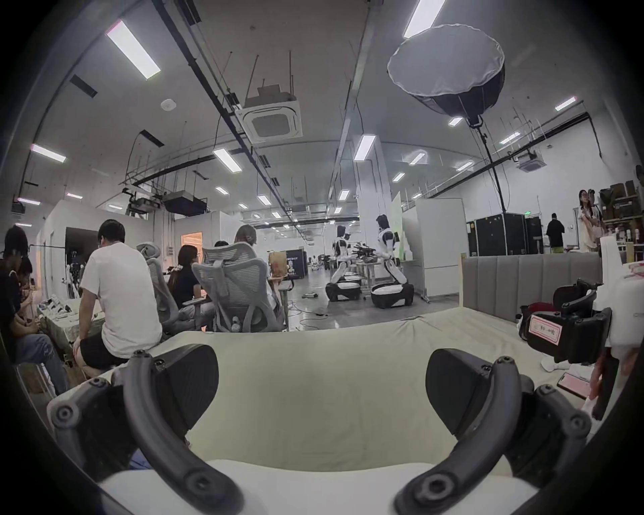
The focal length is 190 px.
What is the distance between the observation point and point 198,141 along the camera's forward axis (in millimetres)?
4550

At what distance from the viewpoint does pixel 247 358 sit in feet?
2.455

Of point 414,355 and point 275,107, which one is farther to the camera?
point 275,107

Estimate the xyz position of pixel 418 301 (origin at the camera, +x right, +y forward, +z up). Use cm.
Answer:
(167.1, 301.2, -75.2)

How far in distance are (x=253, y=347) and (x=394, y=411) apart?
0.735m

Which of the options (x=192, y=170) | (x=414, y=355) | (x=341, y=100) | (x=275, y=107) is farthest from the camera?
(x=192, y=170)

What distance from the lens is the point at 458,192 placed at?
6.590 m

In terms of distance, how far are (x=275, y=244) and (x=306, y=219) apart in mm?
1784

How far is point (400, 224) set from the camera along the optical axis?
11.754ft

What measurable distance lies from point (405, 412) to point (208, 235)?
7.616m

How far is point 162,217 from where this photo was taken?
5592 mm

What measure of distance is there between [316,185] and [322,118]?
363.2 cm

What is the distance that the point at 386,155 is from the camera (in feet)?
20.701

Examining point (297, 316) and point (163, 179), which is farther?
point (163, 179)

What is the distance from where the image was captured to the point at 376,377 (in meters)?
0.562

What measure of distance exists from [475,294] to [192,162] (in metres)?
5.861

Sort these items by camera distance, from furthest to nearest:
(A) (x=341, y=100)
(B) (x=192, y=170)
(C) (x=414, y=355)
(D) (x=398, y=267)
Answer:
(B) (x=192, y=170) > (A) (x=341, y=100) > (D) (x=398, y=267) > (C) (x=414, y=355)

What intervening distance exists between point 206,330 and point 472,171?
9087 millimetres

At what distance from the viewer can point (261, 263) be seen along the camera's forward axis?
1.043m

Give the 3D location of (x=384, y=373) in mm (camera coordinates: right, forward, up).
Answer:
(219, 579, -409)

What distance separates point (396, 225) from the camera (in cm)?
378.8

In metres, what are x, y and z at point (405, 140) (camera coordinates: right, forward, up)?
(3.076, 5.834, 4.386)

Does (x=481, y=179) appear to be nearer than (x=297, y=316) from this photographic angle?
No
